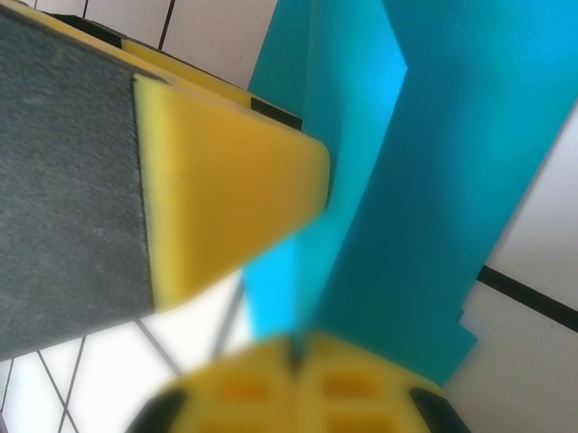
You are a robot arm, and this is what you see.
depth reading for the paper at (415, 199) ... 90 millimetres
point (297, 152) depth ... 67 millimetres
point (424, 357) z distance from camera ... 88 millimetres
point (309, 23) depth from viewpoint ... 114 millimetres
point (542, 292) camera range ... 77 millimetres
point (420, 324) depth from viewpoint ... 89 millimetres
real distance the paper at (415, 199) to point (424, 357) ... 39 millimetres
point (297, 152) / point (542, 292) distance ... 61 millimetres
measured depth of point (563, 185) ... 75 millimetres
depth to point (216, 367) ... 72 millimetres
